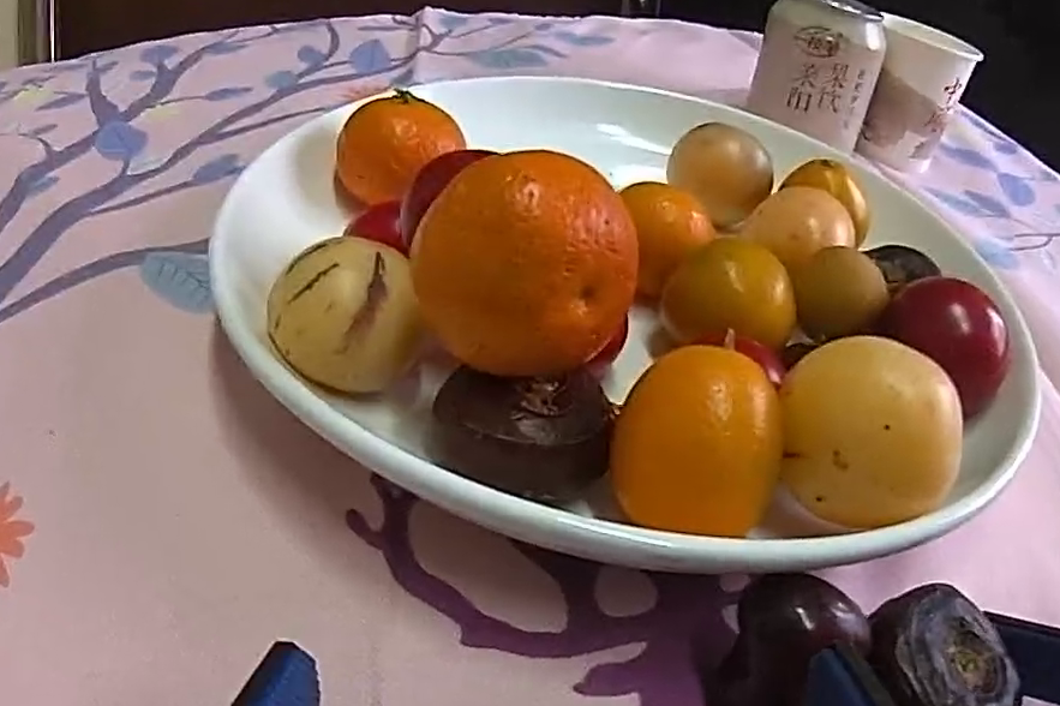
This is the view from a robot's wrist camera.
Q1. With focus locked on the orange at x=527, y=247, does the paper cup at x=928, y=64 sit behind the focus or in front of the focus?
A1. behind the focus

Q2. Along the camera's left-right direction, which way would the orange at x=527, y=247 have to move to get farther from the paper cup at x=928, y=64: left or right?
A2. left

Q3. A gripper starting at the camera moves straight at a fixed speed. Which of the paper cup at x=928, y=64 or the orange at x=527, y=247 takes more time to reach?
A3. the paper cup

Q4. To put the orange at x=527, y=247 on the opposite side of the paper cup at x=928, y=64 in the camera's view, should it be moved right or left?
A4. right

